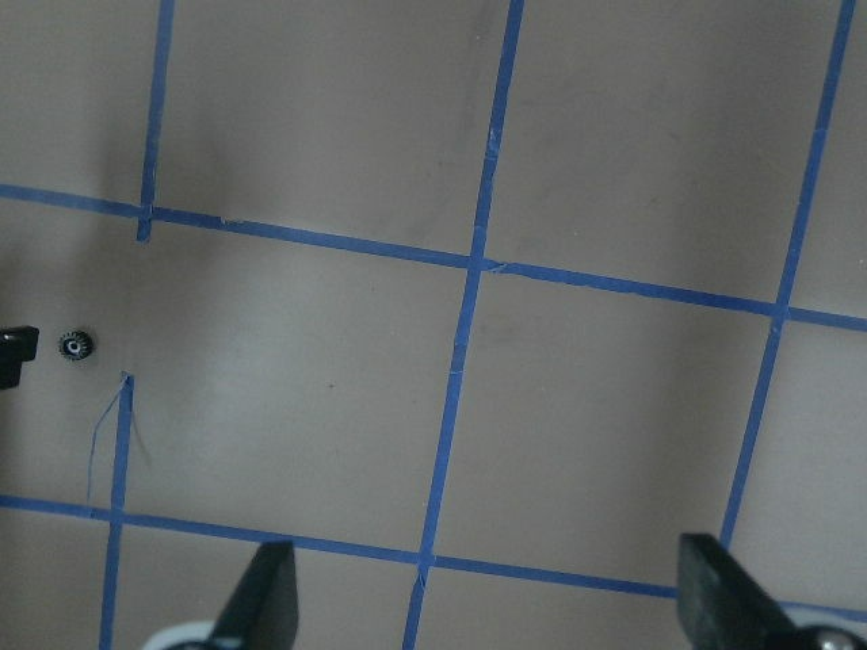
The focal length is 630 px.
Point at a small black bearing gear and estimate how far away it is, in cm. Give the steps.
Pixel: (76, 344)
Opposite edges: (59, 349), (92, 341)
Size in pixels = sqrt((92 - 59)^2 + (349 - 341)^2) = 34 px
True size: about 2.5 cm
Distance = focal length * true size / size in pixels = 630 * 2.5 / 34 = 46.3 cm
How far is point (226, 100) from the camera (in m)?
0.452
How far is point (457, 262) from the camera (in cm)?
47.2
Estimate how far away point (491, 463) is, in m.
0.495
